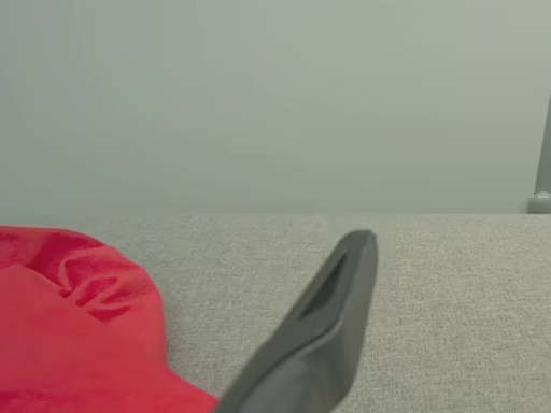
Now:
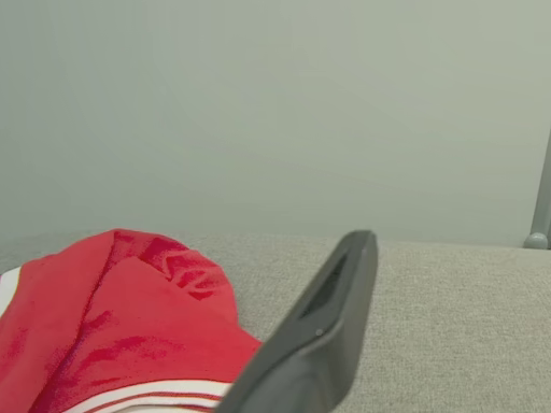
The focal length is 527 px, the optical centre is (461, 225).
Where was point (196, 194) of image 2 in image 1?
[146, 167]
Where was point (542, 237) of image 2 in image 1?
[548, 196]
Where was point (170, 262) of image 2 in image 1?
[71, 268]
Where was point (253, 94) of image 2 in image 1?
[200, 43]
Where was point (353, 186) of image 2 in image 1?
[329, 149]
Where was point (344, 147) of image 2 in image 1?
[316, 103]
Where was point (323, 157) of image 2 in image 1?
[291, 116]
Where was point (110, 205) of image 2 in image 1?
[46, 186]
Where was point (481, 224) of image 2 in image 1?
[479, 184]
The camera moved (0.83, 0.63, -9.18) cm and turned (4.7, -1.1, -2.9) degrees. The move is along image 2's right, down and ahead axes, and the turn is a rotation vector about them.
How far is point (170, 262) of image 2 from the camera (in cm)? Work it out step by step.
In image 1: (71, 268)
Lens distortion: too large to triangulate
Depth ≈ 33.6 cm
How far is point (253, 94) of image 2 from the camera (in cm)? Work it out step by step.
In image 1: (200, 43)
Lens distortion: small
Without the rotation = (200, 43) rotated by (-4.7, 1.1, 2.9) degrees = (227, 79)
Shift in x = 227 − 253 = -26 px
Pixels from centre = 227 − 461 = -234 px
Depth = (focal length × move right − pixels from centre × move ahead) / shift = (527 × 0.83 − (-234) × (-9.18)) / (-26) = (437.41 − 2148.12) / (-26) = -1710.71 / (-26) = 65.8 cm
